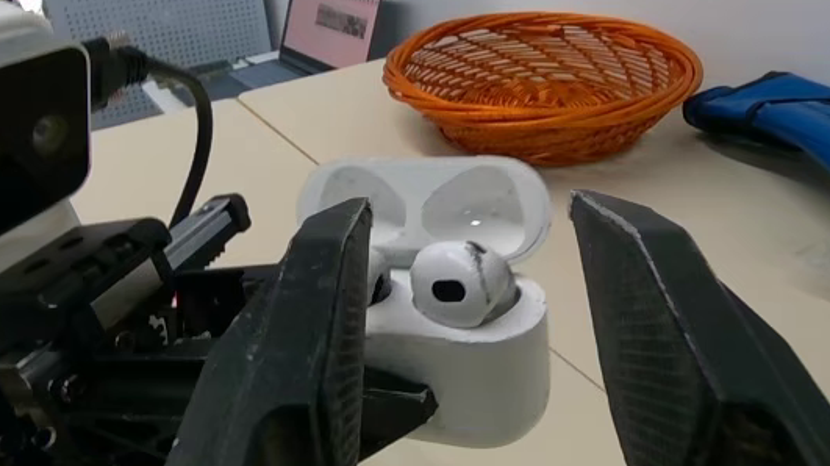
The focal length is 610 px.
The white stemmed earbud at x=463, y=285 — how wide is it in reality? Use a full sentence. The white stemmed earbud at x=463, y=285 has a width of 19 millimetres.
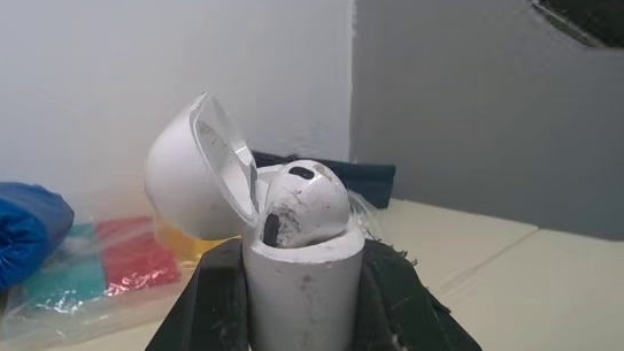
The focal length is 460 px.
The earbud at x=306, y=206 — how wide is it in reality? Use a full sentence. The earbud at x=306, y=206 has a width of 14 millimetres.
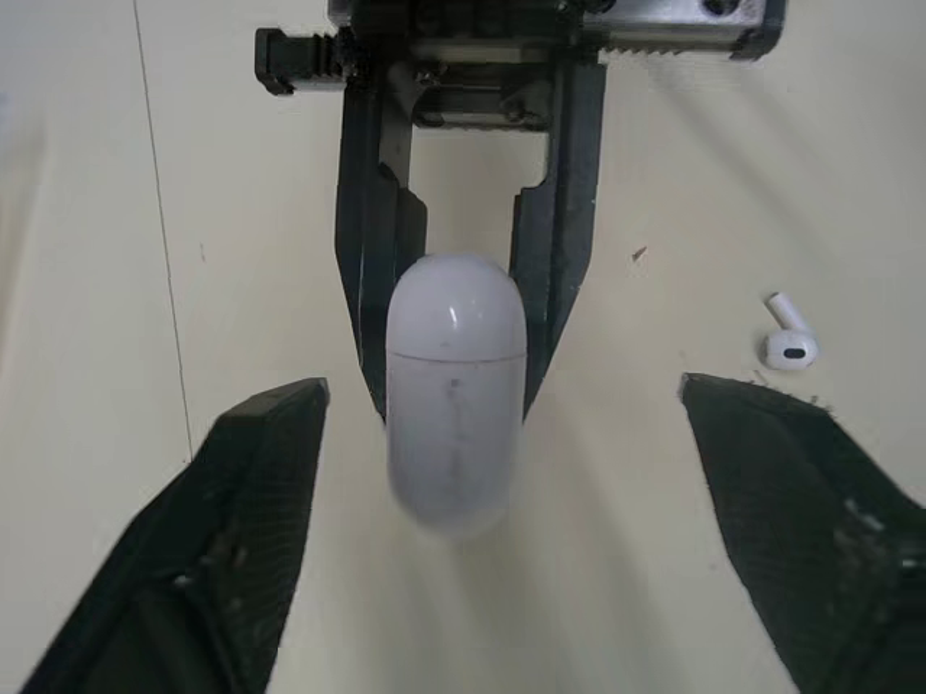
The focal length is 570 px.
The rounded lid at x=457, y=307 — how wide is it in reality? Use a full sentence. The rounded lid at x=457, y=307 has a width of 21 millimetres.
